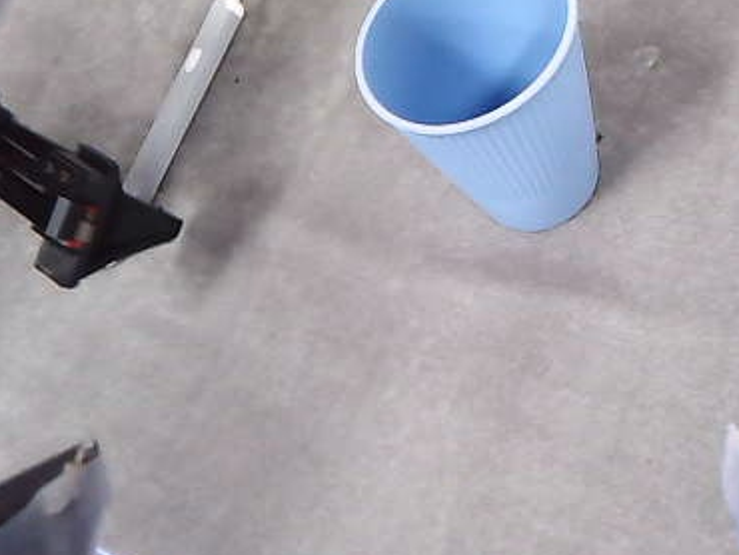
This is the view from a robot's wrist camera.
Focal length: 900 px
Could you estimate how far pixel <502, 276> is from the camera? Round it. Answer in a sentence.
Judging by eye, pixel <502, 276> is 40 cm from the camera.
Is the brush @ <198, 88> or is the cup @ <490, 88> the farther one from the camera? Answer in a sentence.
Of the brush @ <198, 88> and the cup @ <490, 88>, the more remote from the camera is the brush.
Of pixel <66, 390> and pixel <672, 152>, which lies nearer to the camera? Answer in a sentence.
For pixel <66, 390> versus pixel <672, 152>, closer to the camera is pixel <672, 152>.
Pixel <370, 320> is how far from the camera? Round it. Answer in a sentence.
Pixel <370, 320> sits 42 cm from the camera.
Pixel <466, 96> — depth? Round it. Answer in a sentence.
The depth at pixel <466, 96> is 40 cm.
Not the pixel distance, the real one: how far is the cup @ <490, 88> from the brush @ <198, 88>? Round it. Answer in a sentence.
distance from the cup @ <490, 88> to the brush @ <198, 88> is roughly 19 cm
